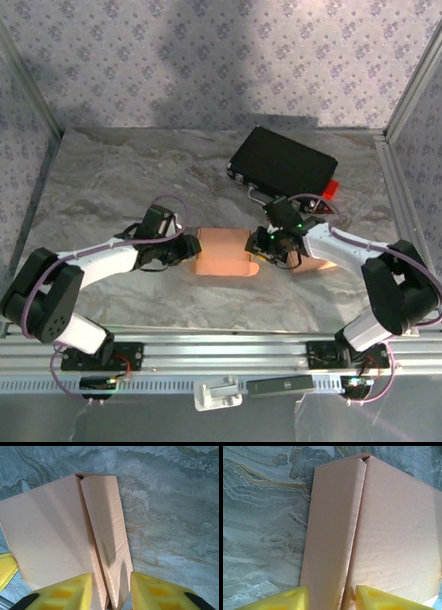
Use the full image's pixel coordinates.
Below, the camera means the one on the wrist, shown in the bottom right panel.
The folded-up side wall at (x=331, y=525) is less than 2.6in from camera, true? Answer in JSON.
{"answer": false}
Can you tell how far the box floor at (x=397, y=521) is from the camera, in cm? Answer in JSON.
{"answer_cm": 11.1}
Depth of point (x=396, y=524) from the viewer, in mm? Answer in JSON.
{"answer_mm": 111}
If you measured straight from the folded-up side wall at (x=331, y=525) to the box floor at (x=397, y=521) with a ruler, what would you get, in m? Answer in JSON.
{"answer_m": 0.045}
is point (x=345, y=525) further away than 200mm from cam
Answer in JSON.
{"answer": false}
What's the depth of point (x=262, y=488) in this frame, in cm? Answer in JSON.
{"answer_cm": 9.5}
